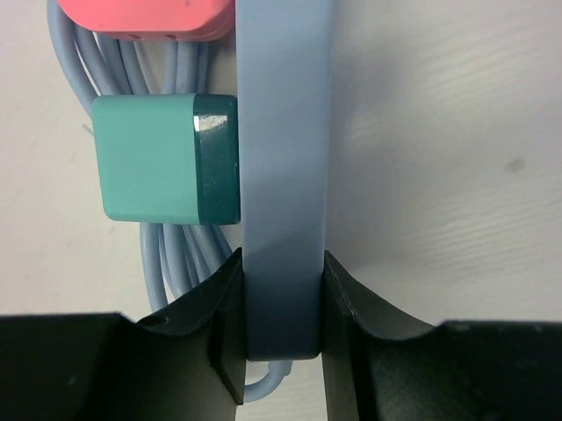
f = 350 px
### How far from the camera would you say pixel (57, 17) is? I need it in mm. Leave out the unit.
130

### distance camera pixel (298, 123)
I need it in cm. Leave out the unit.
9.9

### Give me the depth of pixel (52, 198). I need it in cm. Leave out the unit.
18.7

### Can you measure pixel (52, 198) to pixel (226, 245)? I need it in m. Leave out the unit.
0.107

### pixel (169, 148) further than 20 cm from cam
nope

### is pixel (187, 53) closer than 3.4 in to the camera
nope

